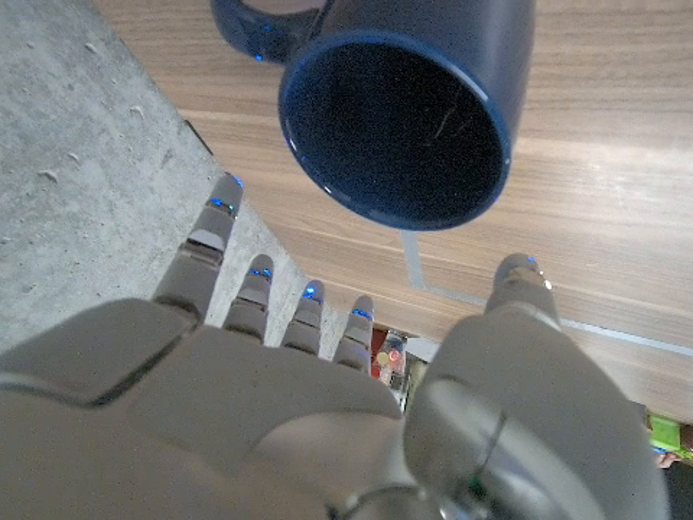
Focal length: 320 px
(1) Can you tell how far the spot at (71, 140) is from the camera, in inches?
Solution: Around 10.1 inches.
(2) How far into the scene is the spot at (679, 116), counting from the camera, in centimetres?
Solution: Around 15.9 centimetres.
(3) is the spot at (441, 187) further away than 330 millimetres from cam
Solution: No.
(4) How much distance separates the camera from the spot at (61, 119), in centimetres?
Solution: Around 25.0 centimetres.
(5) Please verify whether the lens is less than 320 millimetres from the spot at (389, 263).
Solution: No.
